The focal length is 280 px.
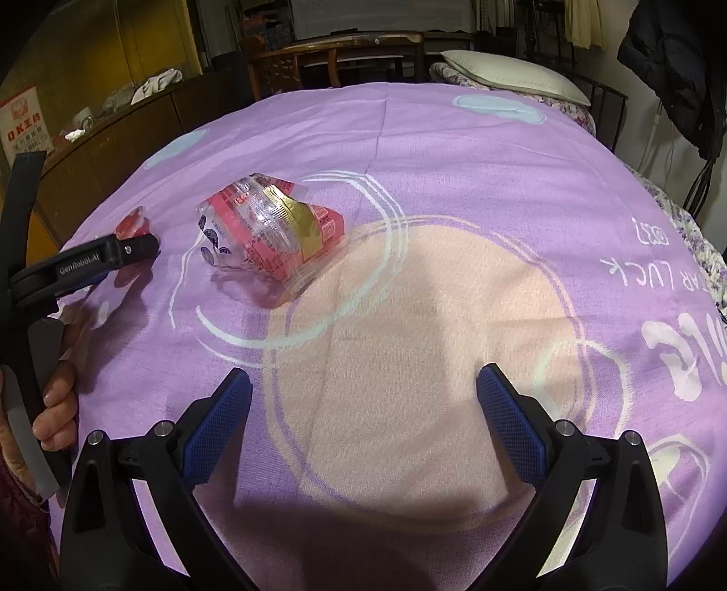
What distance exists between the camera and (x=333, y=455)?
0.09 meters

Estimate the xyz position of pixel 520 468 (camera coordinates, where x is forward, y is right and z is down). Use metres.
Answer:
(0.062, 0.047, 0.053)

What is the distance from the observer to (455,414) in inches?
3.72

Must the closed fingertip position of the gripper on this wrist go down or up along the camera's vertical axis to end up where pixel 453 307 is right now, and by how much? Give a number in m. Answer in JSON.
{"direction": "up", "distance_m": 0.029}

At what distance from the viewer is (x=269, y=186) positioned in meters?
0.12

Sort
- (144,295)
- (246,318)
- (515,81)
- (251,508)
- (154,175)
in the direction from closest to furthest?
(251,508) → (246,318) → (144,295) → (154,175) → (515,81)

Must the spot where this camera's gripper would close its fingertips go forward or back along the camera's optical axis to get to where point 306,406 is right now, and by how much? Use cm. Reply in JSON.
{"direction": "back", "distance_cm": 2.5}

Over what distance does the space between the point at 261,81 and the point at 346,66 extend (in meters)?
0.93

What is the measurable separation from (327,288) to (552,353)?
0.370 ft

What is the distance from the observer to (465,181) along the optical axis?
190 mm

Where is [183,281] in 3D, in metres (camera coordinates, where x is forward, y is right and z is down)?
(0.156, -0.119, -0.006)

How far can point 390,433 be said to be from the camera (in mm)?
94

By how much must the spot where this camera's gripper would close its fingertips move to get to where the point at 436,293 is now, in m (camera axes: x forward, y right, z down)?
(0.001, 0.033, -0.035)

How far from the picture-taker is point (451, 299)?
128 mm

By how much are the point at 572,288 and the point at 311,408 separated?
14.5 centimetres

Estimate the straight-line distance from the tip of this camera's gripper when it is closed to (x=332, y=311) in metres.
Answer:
0.03

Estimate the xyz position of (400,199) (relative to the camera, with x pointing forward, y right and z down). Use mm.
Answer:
(180, 24, -61)

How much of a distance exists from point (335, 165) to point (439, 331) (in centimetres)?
17.5

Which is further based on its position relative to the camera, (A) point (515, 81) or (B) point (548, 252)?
(A) point (515, 81)

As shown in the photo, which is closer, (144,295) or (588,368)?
(588,368)

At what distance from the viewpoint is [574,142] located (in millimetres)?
256

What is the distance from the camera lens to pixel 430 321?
121mm

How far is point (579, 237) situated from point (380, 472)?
0.18m

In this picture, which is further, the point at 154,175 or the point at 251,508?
the point at 154,175

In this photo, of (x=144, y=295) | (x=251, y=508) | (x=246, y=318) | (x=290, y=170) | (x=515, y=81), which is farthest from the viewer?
(x=515, y=81)

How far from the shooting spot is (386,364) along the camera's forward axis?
11.1 cm

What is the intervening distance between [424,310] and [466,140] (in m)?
0.21
